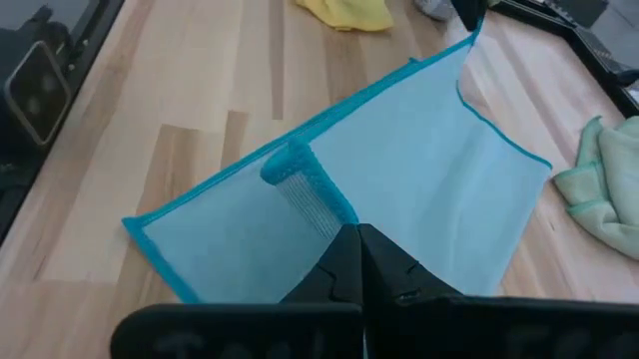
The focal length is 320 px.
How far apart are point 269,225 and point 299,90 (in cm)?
13.9

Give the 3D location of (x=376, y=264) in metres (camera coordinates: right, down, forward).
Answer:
(0.013, 0.019, 0.076)

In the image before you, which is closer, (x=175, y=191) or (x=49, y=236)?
(x=49, y=236)

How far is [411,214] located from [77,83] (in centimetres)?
26.1

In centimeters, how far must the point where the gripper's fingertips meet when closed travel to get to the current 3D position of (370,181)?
15.9

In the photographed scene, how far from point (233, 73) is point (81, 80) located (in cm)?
10.9

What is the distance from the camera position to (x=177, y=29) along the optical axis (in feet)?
0.925

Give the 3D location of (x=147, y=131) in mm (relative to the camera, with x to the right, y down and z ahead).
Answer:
(-118, -34, 219)

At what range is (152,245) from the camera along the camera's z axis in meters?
0.182

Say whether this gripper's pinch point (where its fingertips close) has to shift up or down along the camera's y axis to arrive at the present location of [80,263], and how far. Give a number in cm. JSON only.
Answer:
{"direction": "down", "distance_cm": 2.4}

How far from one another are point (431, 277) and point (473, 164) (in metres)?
0.283

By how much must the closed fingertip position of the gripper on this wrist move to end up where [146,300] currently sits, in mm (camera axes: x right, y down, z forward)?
(-101, 43, 58)

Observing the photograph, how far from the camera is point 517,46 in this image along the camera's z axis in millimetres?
542

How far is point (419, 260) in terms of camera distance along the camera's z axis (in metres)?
0.239

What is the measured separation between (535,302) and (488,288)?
0.246m

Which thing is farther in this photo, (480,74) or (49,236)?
(480,74)

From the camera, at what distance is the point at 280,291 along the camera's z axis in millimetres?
192

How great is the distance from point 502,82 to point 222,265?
445mm

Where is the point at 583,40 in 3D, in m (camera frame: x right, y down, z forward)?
(0.511, -0.275, 0.624)

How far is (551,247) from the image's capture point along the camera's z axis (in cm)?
29.8

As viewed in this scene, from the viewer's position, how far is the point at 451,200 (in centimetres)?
28.3

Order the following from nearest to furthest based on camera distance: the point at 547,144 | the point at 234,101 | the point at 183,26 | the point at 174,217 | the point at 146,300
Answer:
the point at 146,300 < the point at 174,217 < the point at 234,101 < the point at 183,26 < the point at 547,144

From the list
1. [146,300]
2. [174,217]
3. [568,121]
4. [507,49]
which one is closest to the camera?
[146,300]

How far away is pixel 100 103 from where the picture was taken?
0.218 metres

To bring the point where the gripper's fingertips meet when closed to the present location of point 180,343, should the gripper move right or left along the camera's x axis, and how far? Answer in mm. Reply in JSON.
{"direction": "left", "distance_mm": 26}

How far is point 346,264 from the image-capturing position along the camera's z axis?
2.93 inches
